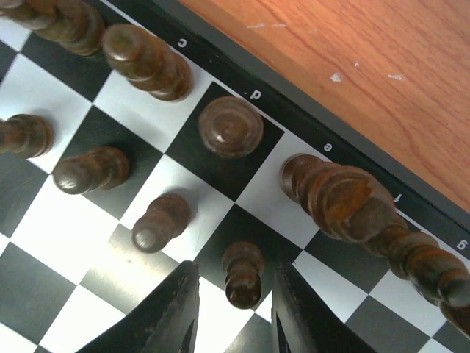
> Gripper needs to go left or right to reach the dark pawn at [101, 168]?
left
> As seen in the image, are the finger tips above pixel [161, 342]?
Yes.
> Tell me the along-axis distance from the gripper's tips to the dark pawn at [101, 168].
Around 1.0 cm to go.
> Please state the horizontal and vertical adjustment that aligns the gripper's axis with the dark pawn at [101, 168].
Shift 4.3 cm to the left and 3.5 cm up.
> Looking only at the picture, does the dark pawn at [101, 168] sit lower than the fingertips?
No.
